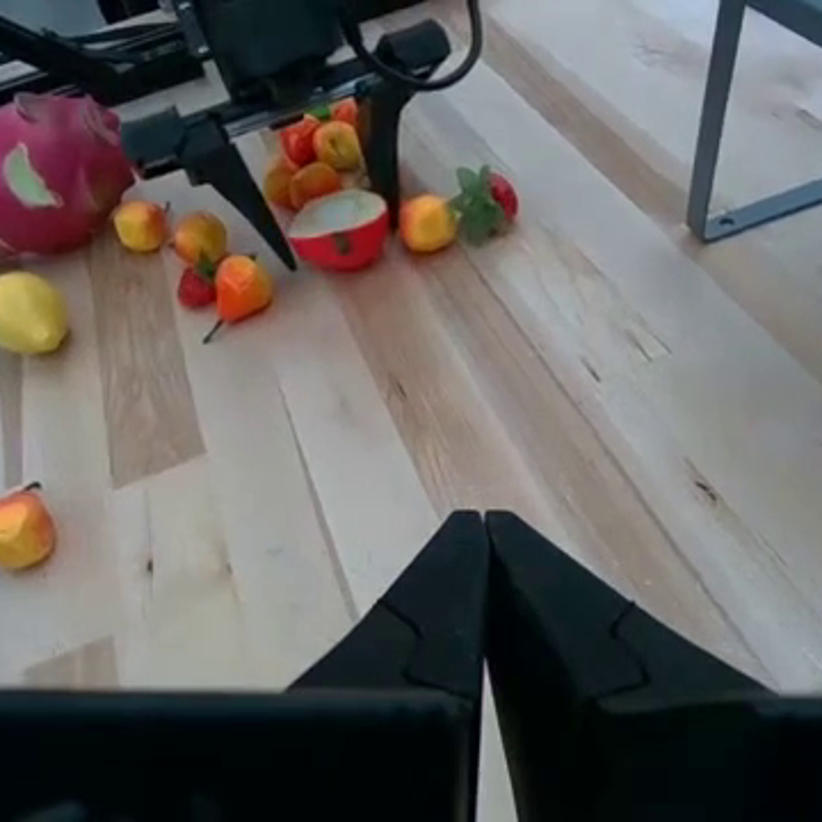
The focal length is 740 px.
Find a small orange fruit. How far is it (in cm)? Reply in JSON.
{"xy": [425, 215], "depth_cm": 40.3}
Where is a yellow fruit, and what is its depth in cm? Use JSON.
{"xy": [19, 307], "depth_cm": 39.6}
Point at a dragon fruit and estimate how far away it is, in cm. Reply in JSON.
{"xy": [39, 179], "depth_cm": 42.6}
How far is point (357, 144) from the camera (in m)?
0.470
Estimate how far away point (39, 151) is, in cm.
42.2
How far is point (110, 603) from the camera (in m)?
0.307
